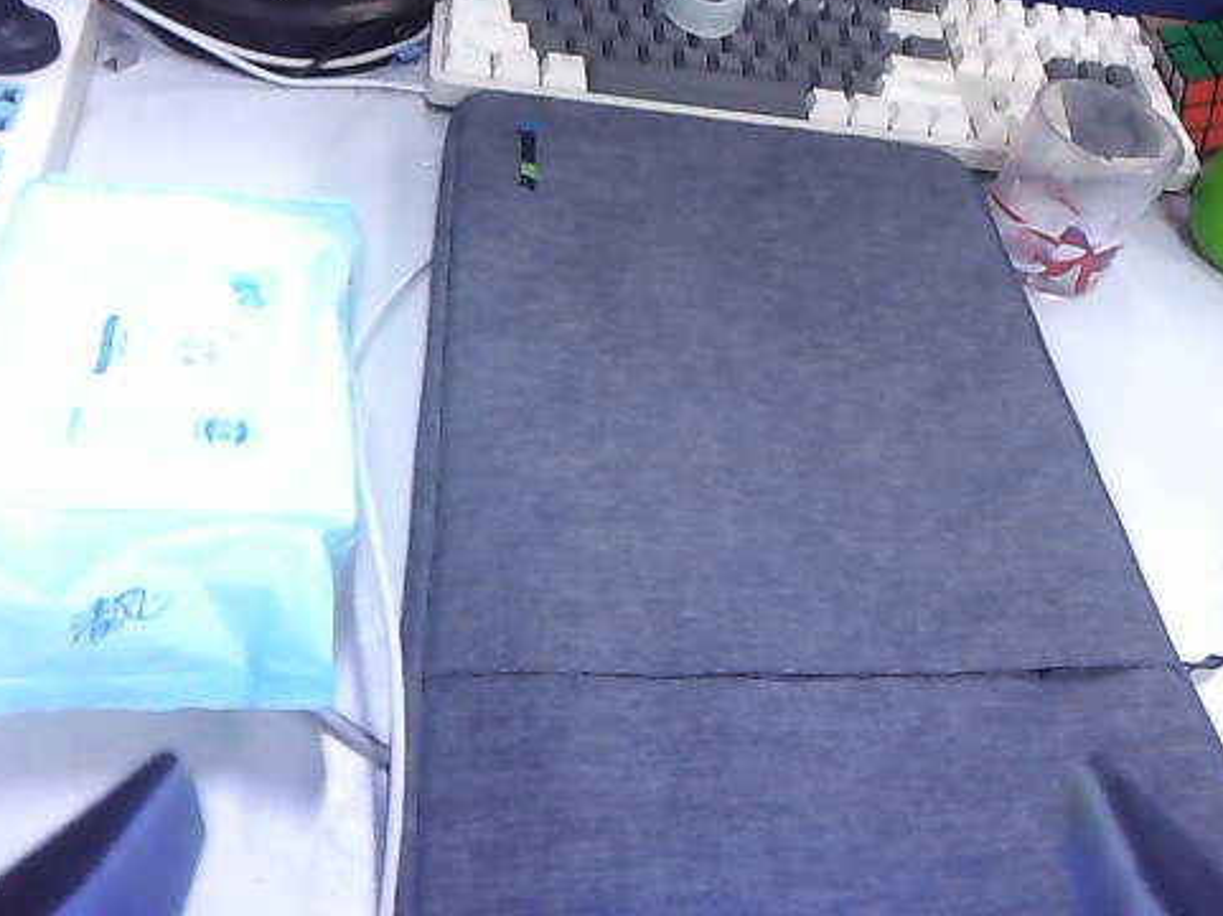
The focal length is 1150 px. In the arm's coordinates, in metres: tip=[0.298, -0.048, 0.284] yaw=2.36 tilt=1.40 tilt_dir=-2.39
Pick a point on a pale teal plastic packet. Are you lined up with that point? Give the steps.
Pale teal plastic packet: at (133, 494)
Where the gripper would land if lowered straight down: below the picture
Offset right in the picture ≈ -0.130 m
Offset up in the picture ≈ 0.174 m
Picture right, in the arm's axes = (cos(yaw), sin(yaw)) = (cos(2.36), sin(2.36)) = (-0.710, 0.704)
Picture up, in the arm's axes = (-sin(yaw), cos(yaw)) = (-0.704, -0.710)
Move = offset right * picture right + offset up * picture up = -0.130 * (-0.710, 0.704) + 0.174 * (-0.704, -0.710) = (-0.030, -0.215) m
Goal = tip + move = (0.298, -0.048) + (-0.030, -0.215) = (0.268, -0.263) m
Length of the move = sqrt((-0.030)^2 + (-0.215)^2) = 0.217 m
Lined up (within 0.02 m)? 0.217 >= 0.02, so no
